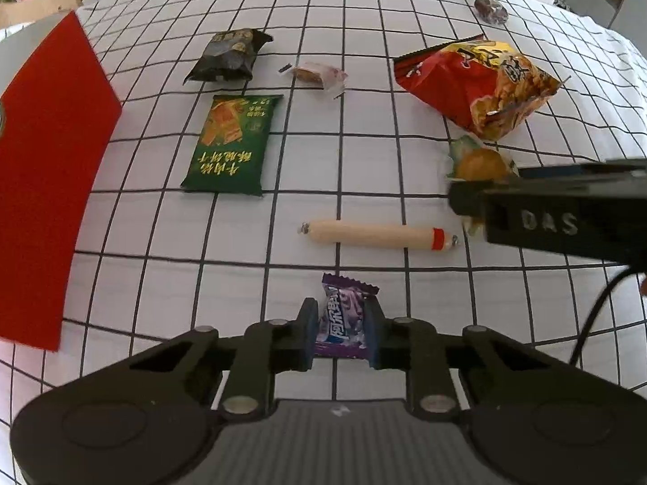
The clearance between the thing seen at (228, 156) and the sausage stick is 0.034 m.
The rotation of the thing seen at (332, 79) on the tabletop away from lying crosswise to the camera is 32 deg.
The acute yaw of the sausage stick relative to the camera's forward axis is 82 deg.
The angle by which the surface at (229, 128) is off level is 3 deg.
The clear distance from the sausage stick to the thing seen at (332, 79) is 0.105 m.
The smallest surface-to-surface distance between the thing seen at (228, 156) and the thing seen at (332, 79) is 0.028 m.
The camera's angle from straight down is 23 deg.
